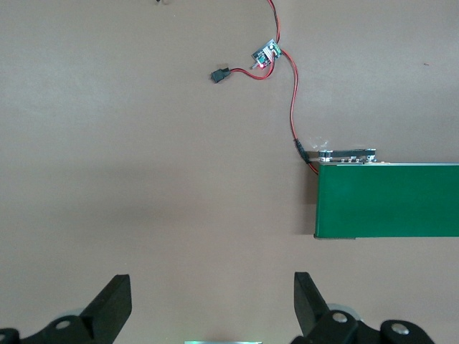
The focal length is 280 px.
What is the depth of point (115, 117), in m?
0.579
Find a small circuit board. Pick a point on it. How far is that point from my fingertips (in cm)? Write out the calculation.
Where the fingertips would meet: pixel (214, 280), depth ~ 16.4 cm
Small circuit board: pixel (262, 56), depth ~ 54.7 cm
Forward = object depth - fingertip depth = 54.7 - 16.4 = 38.3 cm
Right of the fingertips ~ 7.0 cm
Down from the fingertips ~ -29.6 cm
Distance = sqrt(forward**2 + right**2 + down**2) = sqrt(38.3**2 + 7.0**2 + (-29.6)**2) = 48.9 cm
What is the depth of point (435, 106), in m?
0.575
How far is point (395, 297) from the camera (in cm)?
66.5
